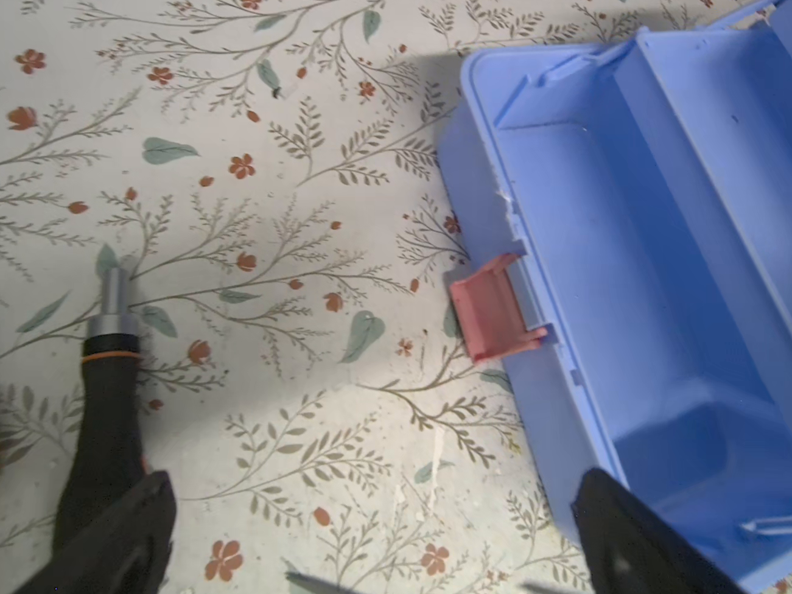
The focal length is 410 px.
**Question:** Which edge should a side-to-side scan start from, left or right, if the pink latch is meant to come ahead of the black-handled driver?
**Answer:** right

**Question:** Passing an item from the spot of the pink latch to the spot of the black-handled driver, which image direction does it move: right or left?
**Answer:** left

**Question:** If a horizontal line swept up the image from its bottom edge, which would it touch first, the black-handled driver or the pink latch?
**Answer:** the black-handled driver

